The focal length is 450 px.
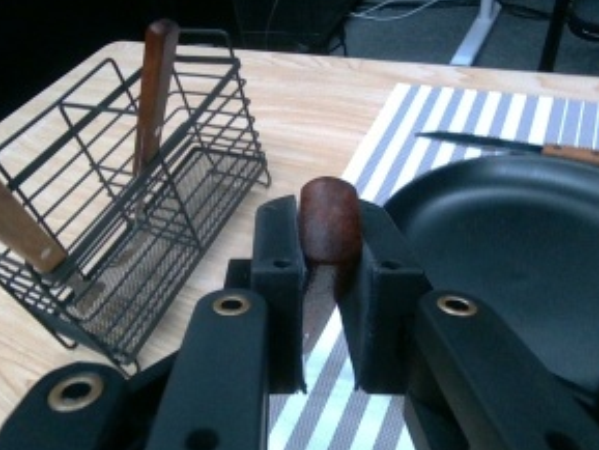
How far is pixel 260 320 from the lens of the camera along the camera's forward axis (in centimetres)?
6.7

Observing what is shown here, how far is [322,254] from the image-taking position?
0.09 meters

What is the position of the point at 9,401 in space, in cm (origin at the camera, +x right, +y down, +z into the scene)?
(-20.7, 12.6, 30.9)

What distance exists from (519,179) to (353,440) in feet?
0.75

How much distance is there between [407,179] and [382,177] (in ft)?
0.07

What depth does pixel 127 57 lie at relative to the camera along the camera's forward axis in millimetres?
673

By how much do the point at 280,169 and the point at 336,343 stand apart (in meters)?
0.19

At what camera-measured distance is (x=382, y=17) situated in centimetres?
198.0

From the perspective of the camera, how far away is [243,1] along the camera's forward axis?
1717 millimetres

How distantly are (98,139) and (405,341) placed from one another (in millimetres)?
528

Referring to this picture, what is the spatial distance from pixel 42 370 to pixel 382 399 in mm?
244

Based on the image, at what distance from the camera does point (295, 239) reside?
8.6 centimetres

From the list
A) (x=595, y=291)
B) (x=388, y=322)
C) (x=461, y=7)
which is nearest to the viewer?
(x=388, y=322)

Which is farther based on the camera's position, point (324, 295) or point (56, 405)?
point (324, 295)

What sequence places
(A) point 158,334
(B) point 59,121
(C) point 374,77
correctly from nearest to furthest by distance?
1. (A) point 158,334
2. (C) point 374,77
3. (B) point 59,121

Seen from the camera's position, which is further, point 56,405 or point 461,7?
point 461,7

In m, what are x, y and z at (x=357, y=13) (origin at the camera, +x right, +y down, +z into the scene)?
(0.263, -0.967, 2.050)

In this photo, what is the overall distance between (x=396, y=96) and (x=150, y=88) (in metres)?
0.33

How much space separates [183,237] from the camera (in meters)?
0.38

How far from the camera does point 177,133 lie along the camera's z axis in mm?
272

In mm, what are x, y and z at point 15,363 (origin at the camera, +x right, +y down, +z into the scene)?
(-215, 105, 329)

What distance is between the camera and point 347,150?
43.8 cm

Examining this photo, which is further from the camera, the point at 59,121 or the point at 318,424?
the point at 59,121
